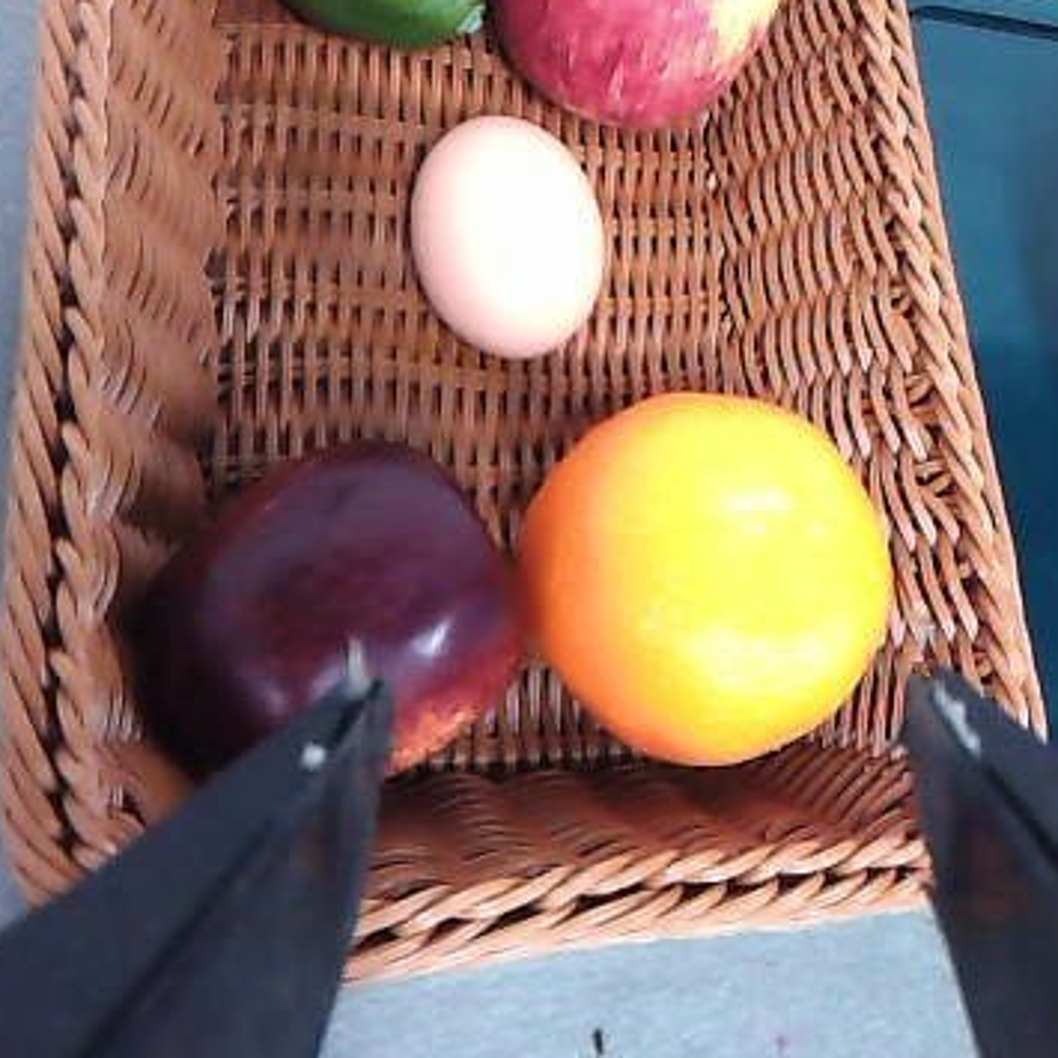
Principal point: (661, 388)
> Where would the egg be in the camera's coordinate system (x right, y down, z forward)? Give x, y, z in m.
(-0.033, -0.036, 0.295)
